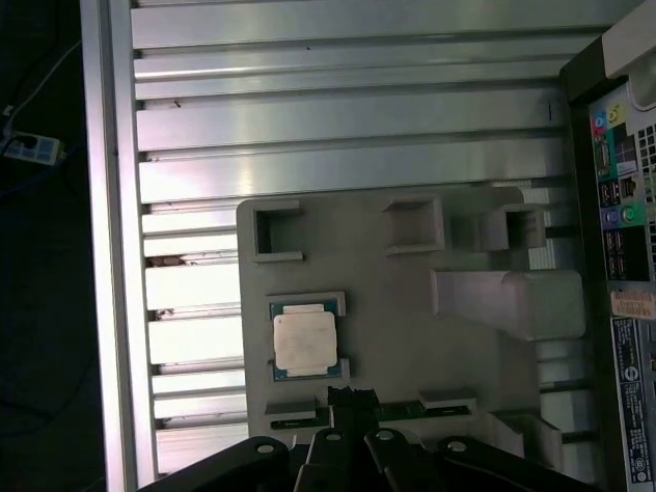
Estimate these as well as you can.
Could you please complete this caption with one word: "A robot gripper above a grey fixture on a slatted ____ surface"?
Metal

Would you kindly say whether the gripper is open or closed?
The gripper's fingers appear to be closed or nearly closed.

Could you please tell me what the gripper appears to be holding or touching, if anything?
Possibly a thin green circuit board

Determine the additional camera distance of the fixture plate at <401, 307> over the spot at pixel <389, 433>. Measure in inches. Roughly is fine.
7

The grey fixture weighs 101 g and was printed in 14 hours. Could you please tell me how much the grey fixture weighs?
The grey fixture weighs 101 g.

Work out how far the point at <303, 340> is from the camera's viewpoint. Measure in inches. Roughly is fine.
11

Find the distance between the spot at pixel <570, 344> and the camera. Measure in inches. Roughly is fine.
12

